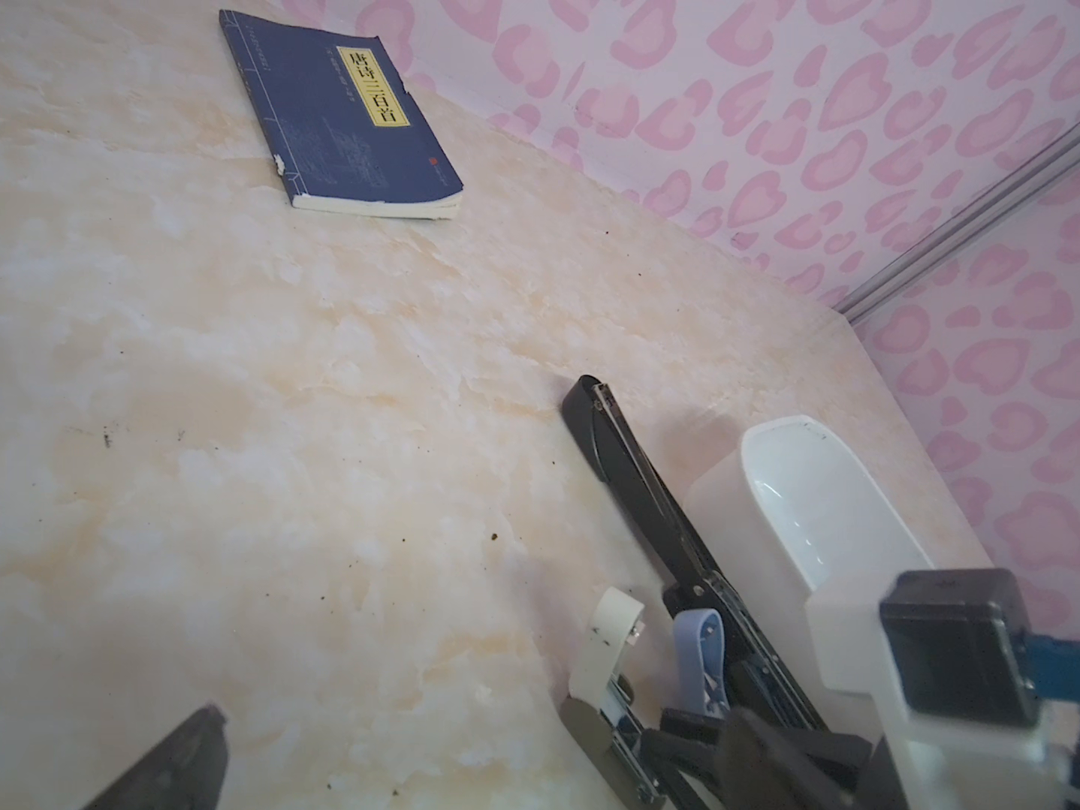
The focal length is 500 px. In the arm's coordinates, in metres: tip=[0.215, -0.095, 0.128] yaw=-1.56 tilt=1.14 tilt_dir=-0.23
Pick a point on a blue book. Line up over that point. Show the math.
Blue book: at (341, 118)
Where the gripper would land: (303, 785)
Gap right in the image ≈ -0.048 m, ignoring height (the point only appears right of the landing spot because of the viewpoint)
Gap up in the image ≈ 0.394 m
Image right, in the arm's axes = (cos(yaw), sin(yaw)) = (cos(-1.56), sin(-1.56)) = (0.011, -1.000)
Image up, in the arm's axes = (-sin(yaw), cos(yaw)) = (1.000, 0.011)
Move = gap right · image right + gap up · image up = -0.048 · (0.011, -1.000) + 0.394 · (1.000, 0.011) = (0.393, 0.052) m
Target = tip + move = (0.215, -0.095) + (0.393, 0.052) = (0.608, -0.043) m
Length of the move = √(0.393² + 0.052²) = 0.396 m
Lined up already (within 0.02 m)? 0.396 ≥ 0.02, so no
